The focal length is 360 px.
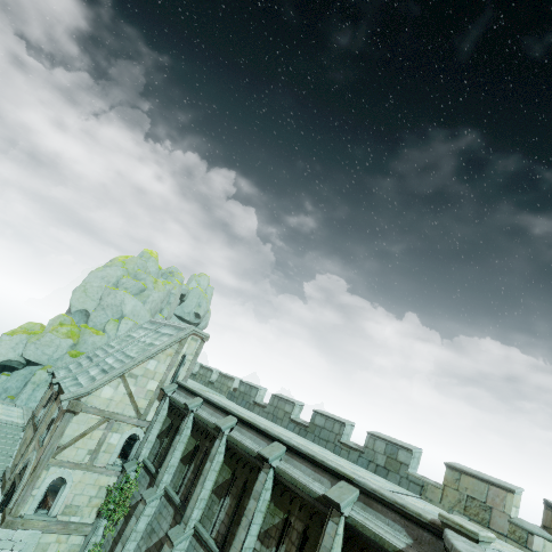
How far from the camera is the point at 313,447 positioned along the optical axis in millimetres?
15120

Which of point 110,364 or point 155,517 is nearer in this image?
point 155,517

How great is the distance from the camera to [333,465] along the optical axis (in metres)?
11.3

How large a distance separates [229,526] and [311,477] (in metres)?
4.57

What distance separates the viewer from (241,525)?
12.8 m

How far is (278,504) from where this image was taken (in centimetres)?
1246

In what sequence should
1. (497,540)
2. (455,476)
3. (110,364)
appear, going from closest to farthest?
(497,540) < (455,476) < (110,364)

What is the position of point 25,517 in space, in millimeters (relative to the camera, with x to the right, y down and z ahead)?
(-12107, 11865, 18895)

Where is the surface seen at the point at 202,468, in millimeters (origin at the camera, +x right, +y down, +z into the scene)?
(-3251, 8795, 16827)

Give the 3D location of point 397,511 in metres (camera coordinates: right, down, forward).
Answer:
(3.21, 6.18, 9.14)

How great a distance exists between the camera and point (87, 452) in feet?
67.4

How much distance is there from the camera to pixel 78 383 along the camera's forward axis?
22250 mm

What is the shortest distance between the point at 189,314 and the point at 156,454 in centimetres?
3618

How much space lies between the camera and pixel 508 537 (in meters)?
9.90

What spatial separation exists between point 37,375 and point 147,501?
19610 millimetres

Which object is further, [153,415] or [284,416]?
[153,415]

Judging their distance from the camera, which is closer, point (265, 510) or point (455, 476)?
point (455, 476)

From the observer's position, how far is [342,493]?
10.3 metres

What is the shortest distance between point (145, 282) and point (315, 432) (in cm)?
2818

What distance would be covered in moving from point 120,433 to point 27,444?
6.52 m

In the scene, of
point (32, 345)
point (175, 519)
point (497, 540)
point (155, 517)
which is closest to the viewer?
point (497, 540)

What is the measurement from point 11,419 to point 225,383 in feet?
48.6

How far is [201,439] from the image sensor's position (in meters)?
18.1
